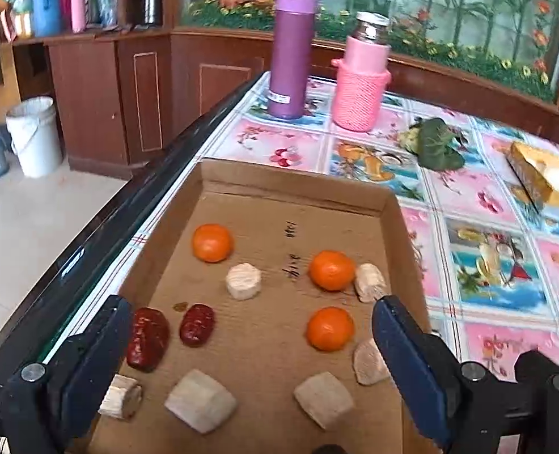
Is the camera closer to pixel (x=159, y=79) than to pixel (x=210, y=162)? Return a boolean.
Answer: False
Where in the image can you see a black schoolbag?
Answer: There isn't a black schoolbag in this view.
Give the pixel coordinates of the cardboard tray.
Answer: (x=295, y=185)
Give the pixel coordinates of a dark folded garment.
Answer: I can't tell, because I don't see any dark folded garment.
